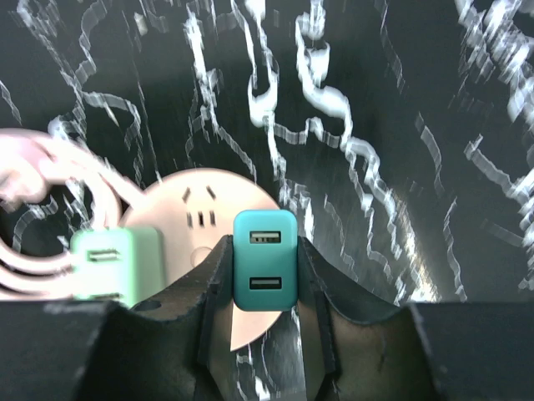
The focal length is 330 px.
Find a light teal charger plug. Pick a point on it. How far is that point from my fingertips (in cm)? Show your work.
Where the fingertips would meet: pixel (266, 246), depth ≈ 14.9 cm
Light teal charger plug: pixel (265, 234), depth ≈ 12.8 cm
Forward = object depth - fingertip depth = 12.8 - 14.9 = -2.1 cm
Right of the fingertips ≈ 0.0 cm
Down from the fingertips ≈ -0.8 cm
Total distance = √(forward² + right² + down²) = √((-2.1)² + 0.0² + (-0.8)²) = 2.2 cm
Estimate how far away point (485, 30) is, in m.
0.223
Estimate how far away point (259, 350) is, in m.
0.200
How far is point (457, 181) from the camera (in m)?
0.213
